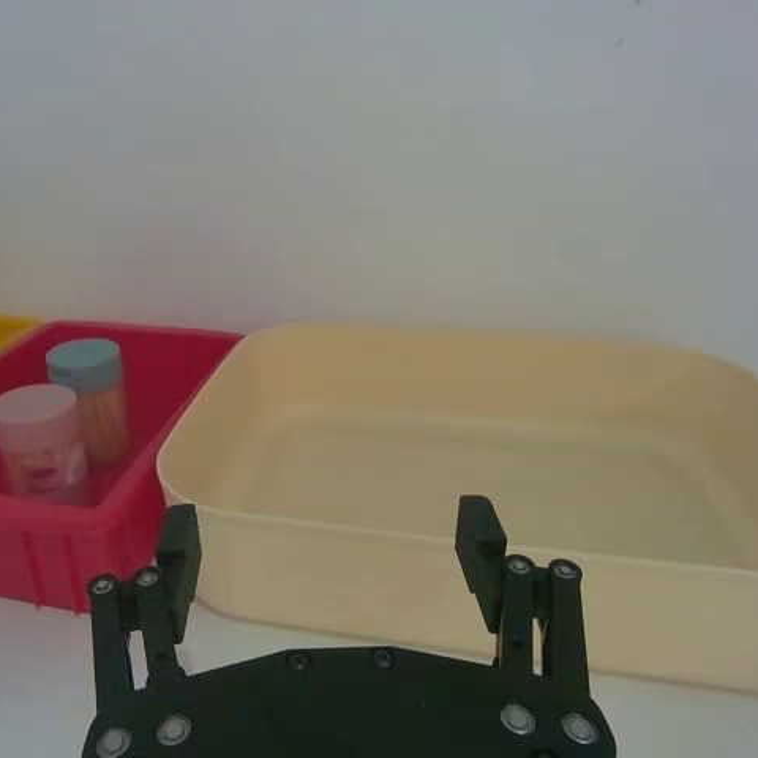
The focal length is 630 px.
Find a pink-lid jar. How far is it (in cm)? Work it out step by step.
Pixel: (33, 419)
Endpoints: (0, 453), (81, 441)
Size in the image = sqrt((81 - 0)^2 + (453 - 441)^2) = 82 px
Real size ≈ 4.5 cm
Depth = focal length * real size / size in the image = 630 * 4.5 / 82 = 34.6 cm
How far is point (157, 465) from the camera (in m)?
0.312
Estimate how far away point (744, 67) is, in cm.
40.7
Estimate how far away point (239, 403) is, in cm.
45.6
